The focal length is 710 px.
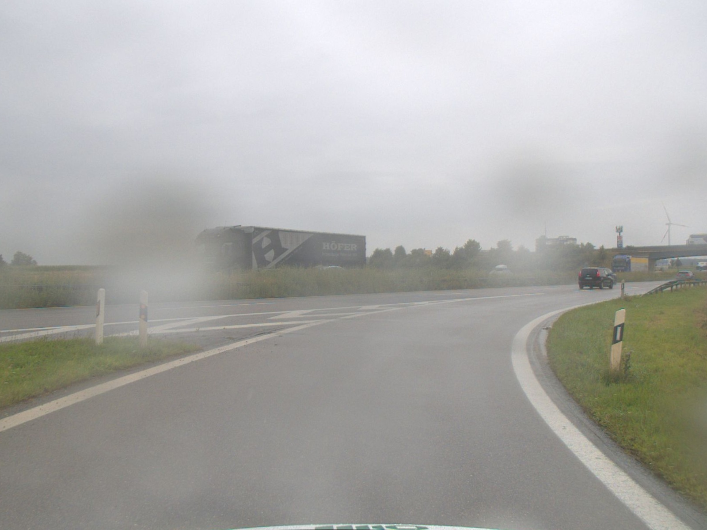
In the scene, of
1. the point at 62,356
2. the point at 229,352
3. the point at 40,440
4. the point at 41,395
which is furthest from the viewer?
the point at 229,352

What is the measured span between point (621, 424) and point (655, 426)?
36cm

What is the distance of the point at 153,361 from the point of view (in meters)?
10.7

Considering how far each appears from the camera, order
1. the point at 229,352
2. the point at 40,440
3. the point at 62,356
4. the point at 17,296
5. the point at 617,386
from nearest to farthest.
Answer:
the point at 40,440, the point at 617,386, the point at 62,356, the point at 229,352, the point at 17,296

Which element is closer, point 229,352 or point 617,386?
point 617,386

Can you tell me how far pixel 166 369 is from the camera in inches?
390

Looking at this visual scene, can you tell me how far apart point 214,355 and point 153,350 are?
3.16ft

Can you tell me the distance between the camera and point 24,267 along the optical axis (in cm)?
2577

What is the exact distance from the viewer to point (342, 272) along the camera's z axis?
137 ft

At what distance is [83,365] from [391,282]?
35336mm

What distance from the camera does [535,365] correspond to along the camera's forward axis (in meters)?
11.3

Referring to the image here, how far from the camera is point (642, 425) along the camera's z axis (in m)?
7.01

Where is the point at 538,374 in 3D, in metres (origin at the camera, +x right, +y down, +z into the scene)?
(2.67, 1.50, 10.36)

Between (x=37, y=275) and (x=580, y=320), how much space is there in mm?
19464

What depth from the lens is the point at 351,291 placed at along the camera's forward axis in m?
40.4

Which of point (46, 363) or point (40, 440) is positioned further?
point (46, 363)

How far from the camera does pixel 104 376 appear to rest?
9.22m

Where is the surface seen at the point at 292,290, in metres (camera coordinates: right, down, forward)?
(-3.08, 1.26, 36.16)

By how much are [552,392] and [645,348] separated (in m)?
5.93

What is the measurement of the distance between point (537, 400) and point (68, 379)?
5.61 meters

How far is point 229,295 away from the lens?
32700 mm

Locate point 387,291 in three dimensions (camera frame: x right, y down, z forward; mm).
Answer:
(2057, 1571, 43788)
